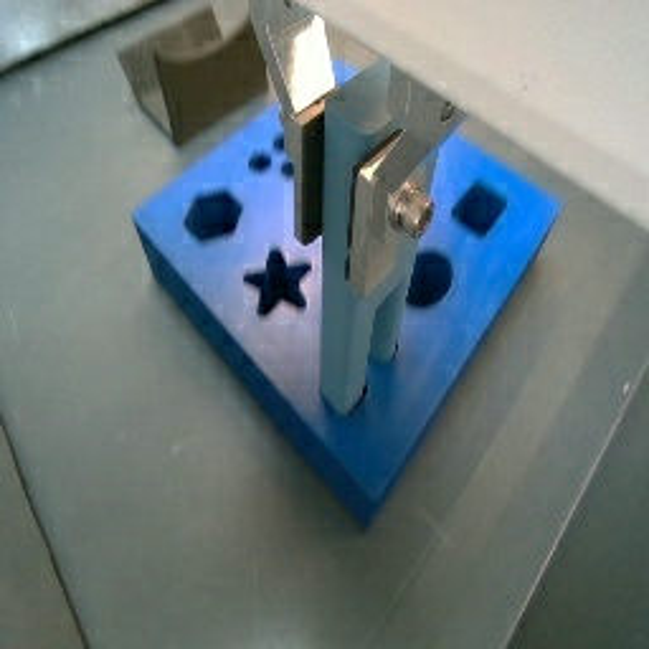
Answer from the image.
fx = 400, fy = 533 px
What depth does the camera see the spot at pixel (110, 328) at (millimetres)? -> ~305mm
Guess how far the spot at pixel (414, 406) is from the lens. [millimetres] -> ~221mm
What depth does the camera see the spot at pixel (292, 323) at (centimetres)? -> ~24.7cm
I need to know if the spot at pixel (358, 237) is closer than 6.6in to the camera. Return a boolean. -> true
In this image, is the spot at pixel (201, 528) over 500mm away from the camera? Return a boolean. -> false
